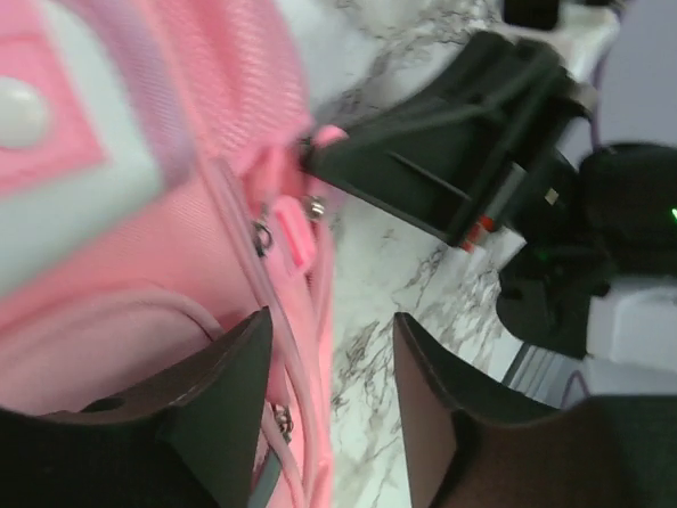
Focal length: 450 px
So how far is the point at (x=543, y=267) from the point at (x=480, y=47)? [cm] Just about 14.1 centimeters.
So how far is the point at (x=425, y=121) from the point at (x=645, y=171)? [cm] Just about 13.4 centimeters.
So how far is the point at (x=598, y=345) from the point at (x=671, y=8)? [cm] Just about 31.7 centimeters.
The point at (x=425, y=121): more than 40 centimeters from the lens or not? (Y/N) N
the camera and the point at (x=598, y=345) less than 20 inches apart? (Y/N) Y
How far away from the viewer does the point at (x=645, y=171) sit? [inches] It's about 9.2 inches away.
